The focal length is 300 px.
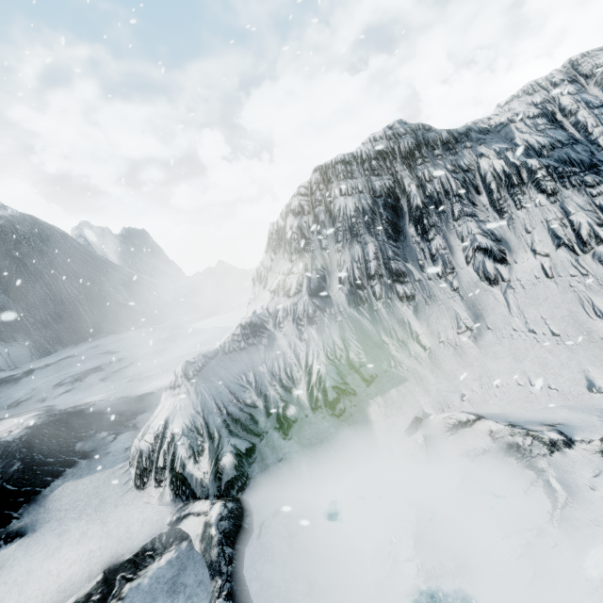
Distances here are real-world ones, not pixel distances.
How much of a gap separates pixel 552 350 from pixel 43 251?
93.1 feet

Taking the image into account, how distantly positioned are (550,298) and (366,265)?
123 inches

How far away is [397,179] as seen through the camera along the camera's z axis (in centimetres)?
722

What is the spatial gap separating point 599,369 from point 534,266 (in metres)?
2.17

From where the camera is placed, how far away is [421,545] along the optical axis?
2566mm

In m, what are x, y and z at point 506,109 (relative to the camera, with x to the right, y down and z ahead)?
(6.14, -5.75, 9.04)

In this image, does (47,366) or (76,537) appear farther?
(47,366)

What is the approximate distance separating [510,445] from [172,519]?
374 centimetres

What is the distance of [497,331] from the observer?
4.89 meters

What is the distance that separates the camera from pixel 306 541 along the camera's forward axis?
9.35ft

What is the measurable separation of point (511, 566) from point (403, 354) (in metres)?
3.00

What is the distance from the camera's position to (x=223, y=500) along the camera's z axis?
3.34 metres

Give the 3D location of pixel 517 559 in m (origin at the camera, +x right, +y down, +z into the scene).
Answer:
(1.66, 1.98, 2.32)

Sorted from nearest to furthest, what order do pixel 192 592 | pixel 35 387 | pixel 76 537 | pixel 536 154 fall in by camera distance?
pixel 192 592
pixel 76 537
pixel 536 154
pixel 35 387

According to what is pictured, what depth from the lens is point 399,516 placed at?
9.50ft

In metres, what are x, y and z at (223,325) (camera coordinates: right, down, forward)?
(-4.24, 1.31, 16.44)

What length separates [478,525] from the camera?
2.65 metres

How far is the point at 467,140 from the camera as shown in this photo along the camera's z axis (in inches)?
301

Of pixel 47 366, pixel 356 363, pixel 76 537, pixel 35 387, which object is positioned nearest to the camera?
pixel 76 537

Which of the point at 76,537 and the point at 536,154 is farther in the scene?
the point at 536,154

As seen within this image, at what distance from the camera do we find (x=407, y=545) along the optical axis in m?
2.60

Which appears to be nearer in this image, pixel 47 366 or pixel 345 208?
pixel 345 208

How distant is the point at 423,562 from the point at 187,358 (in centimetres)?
857
